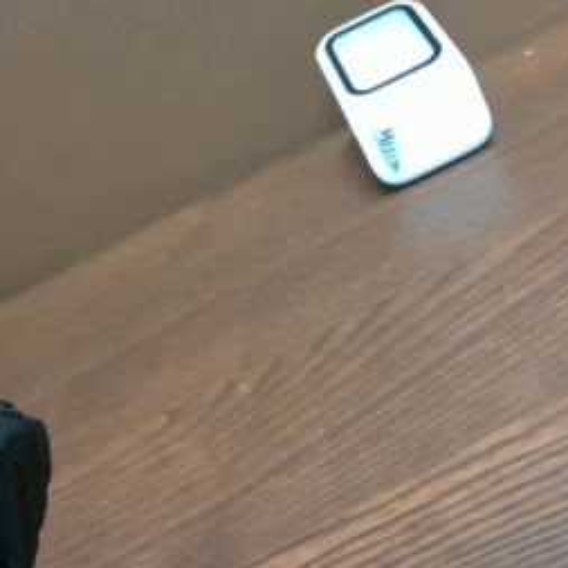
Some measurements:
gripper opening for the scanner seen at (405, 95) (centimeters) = 9.0
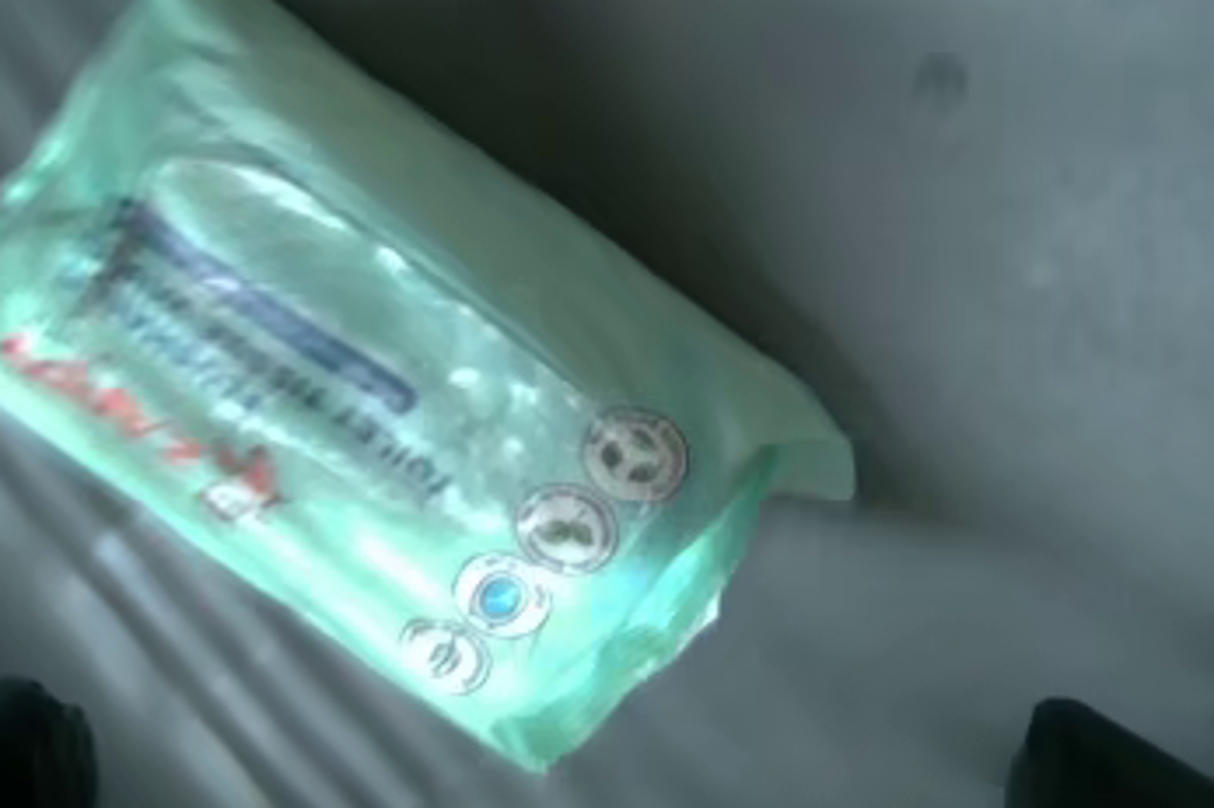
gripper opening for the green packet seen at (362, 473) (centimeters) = 7.2
